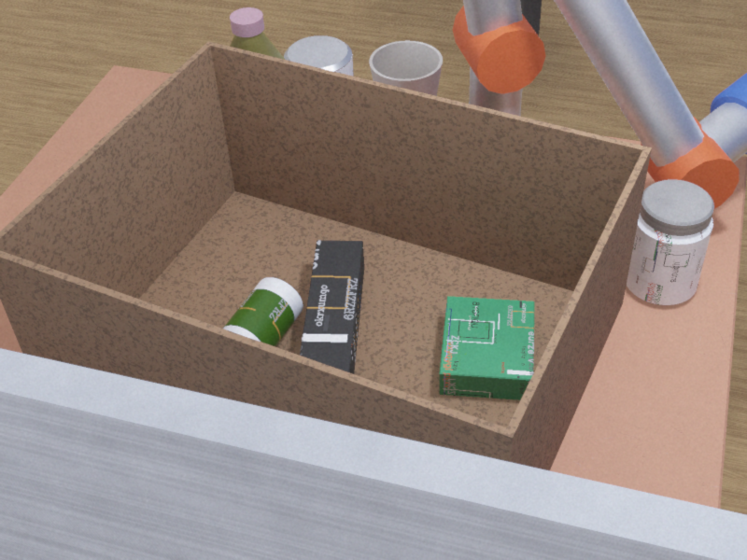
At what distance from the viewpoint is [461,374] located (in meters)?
0.813

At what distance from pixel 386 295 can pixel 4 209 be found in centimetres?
40.5

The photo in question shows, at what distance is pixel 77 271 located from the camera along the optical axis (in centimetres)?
83.2

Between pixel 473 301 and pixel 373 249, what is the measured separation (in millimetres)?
133

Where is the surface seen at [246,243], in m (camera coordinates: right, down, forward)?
(-0.120, -0.035, 0.974)

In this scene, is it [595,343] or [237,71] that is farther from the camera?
[237,71]

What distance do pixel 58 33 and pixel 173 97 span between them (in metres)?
1.924

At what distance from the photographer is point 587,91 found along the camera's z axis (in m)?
2.359

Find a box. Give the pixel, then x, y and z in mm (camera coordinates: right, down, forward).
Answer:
(487, 348), at (92, 55, 831)

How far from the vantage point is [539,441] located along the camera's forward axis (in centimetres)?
69.0

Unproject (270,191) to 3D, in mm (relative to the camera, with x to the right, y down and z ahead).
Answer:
(-101, -86, 1007)

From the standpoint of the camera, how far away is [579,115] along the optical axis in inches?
90.36

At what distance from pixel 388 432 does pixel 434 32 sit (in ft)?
6.743

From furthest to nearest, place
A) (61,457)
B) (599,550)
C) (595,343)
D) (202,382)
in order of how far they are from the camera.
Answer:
(595,343), (202,382), (61,457), (599,550)

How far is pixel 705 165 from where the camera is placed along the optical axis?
0.884 meters

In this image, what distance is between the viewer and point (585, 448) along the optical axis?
31.25 inches

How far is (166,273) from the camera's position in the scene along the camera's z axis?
3.111 feet

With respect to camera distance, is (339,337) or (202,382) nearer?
(202,382)
